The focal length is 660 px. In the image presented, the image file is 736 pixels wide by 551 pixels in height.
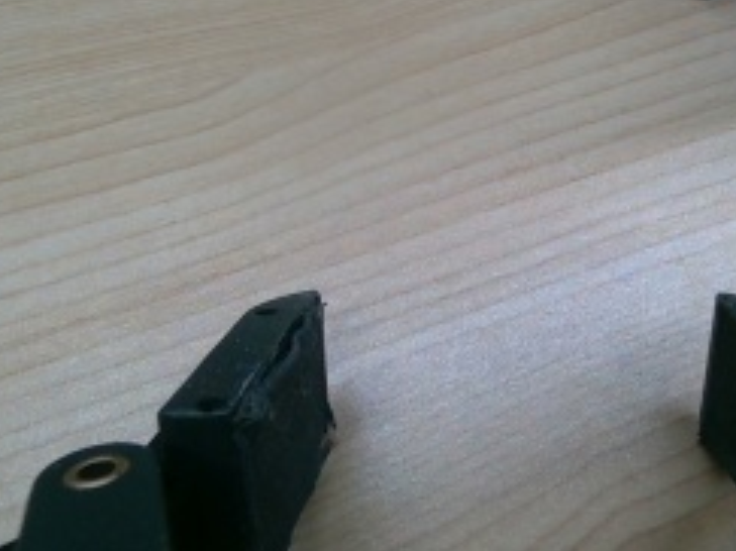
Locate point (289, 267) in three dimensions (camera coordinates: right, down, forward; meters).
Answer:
(-0.014, -0.001, 0.127)

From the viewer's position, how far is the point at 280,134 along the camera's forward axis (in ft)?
0.479

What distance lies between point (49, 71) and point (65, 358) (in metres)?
0.078

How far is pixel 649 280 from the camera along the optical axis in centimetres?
11.6

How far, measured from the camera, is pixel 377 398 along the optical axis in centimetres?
11.0

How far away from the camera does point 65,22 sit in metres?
0.175

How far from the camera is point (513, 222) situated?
12.7 cm

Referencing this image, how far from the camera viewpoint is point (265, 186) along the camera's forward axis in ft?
0.454

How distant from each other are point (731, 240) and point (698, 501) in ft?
0.170

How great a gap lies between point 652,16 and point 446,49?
0.052m

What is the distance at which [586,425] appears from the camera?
10.3 cm

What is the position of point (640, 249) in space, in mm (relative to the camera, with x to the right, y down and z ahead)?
(52, -5, 120)

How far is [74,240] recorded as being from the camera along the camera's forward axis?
13.6cm

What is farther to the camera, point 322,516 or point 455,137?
point 455,137

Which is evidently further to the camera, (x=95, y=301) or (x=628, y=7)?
(x=628, y=7)

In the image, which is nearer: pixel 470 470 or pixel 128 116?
pixel 470 470

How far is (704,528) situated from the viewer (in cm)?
9.2

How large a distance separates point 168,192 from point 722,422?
0.365 feet

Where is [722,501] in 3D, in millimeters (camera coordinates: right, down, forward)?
(54, 35, 94)

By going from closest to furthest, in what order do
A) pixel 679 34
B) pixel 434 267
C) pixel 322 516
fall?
1. pixel 322 516
2. pixel 434 267
3. pixel 679 34

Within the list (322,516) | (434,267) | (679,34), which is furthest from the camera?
(679,34)

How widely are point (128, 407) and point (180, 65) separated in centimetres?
8.5
